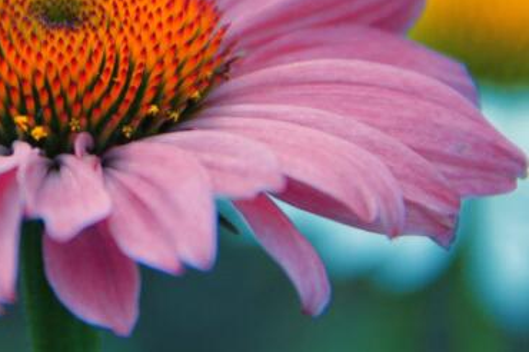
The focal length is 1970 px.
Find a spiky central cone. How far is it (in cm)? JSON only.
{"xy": [59, 47], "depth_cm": 20.7}
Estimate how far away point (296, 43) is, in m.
0.220
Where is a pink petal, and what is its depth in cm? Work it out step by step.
Position in the image: (393, 115)
Opposite edges: (236, 77), (525, 160)
Apparent size = √((525 - 236)² + (160 - 77)²) = 301 px
Real size ≈ 3.1 cm
Depth = focal length × real size / apparent size = 1970 × 3.1 / 301 = 20.3 cm
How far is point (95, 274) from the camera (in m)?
0.183
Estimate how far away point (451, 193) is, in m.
0.190
